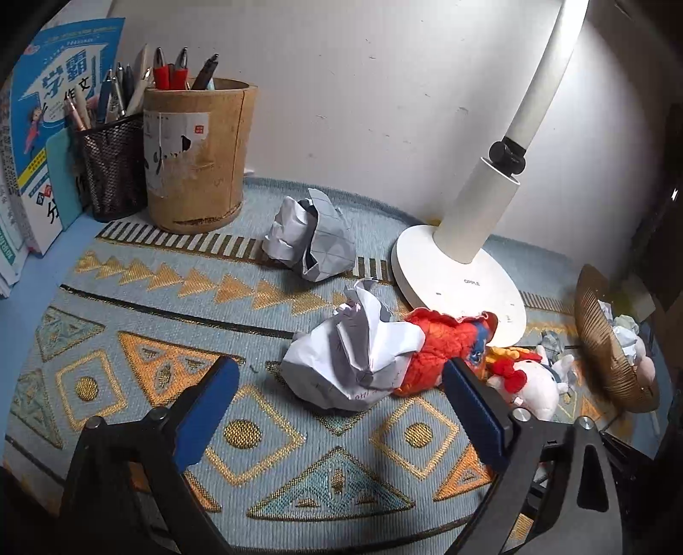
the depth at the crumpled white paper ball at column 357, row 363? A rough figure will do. 0.10 m.
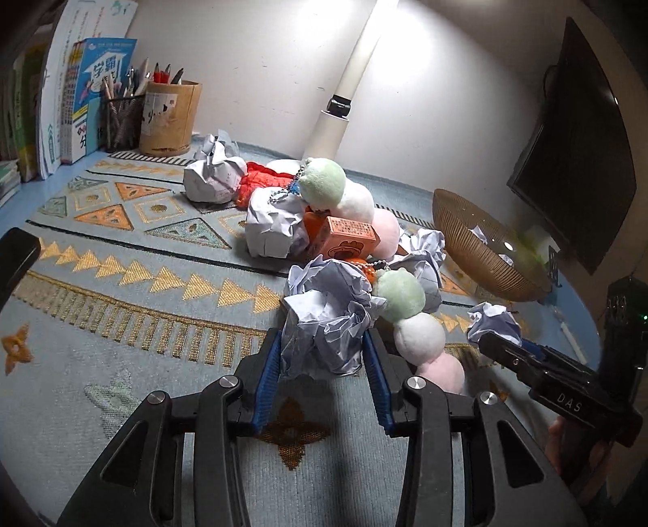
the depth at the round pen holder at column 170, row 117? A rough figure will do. 0.26 m.
